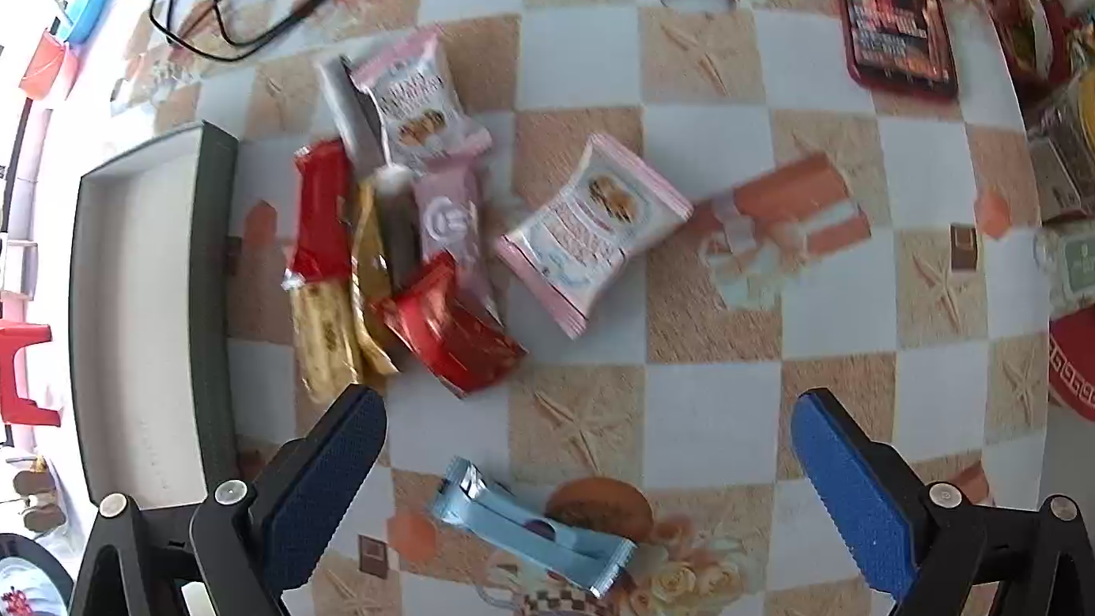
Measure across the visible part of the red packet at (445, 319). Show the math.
True size ≈ 6.1 cm
Edge pixels: (410, 282), (501, 378)
Size in the image = √((501 - 410)² + (378 - 282)²) = 132 px
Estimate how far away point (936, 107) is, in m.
0.225
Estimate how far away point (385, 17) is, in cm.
26.9
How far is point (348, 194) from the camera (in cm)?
23.7
